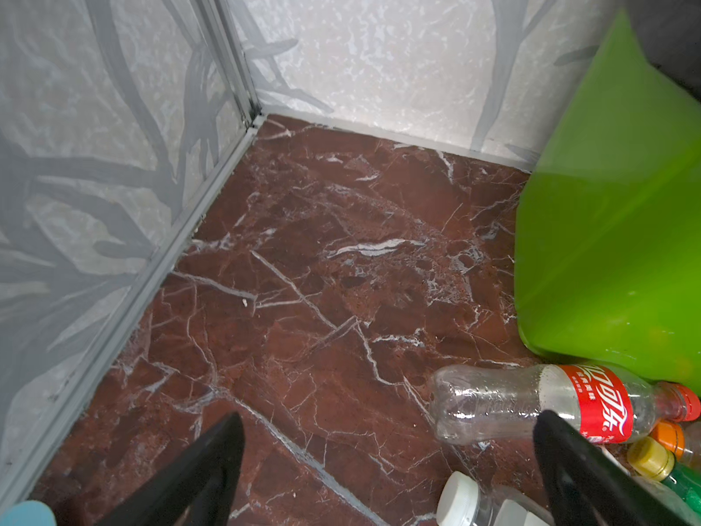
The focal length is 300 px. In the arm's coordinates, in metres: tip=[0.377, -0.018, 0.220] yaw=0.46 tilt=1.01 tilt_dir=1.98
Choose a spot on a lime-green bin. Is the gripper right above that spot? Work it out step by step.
Lime-green bin: pixel (664, 249)
Going straight down, the gripper lands at: (369, 446)
Gap right in the image ≈ 0.156 m
Gap up in the image ≈ 0.085 m
Image right, in the arm's axes = (cos(yaw), sin(yaw)) = (cos(0.46), sin(0.46)) = (0.896, 0.444)
Image up, in the arm's axes = (-sin(yaw), cos(yaw)) = (-0.444, 0.896)
Move = gap right × image right + gap up × image up = 0.156 × (0.896, 0.444) + 0.085 × (-0.444, 0.896) = (0.102, 0.145) m
New position = tip + move = (0.377, -0.018) + (0.102, 0.145) = (0.479, 0.127) m
Distance to move = √(0.102² + 0.145²) = 0.177 m
Lined up (within 0.02 m)? 0.177 ≥ 0.02, so no
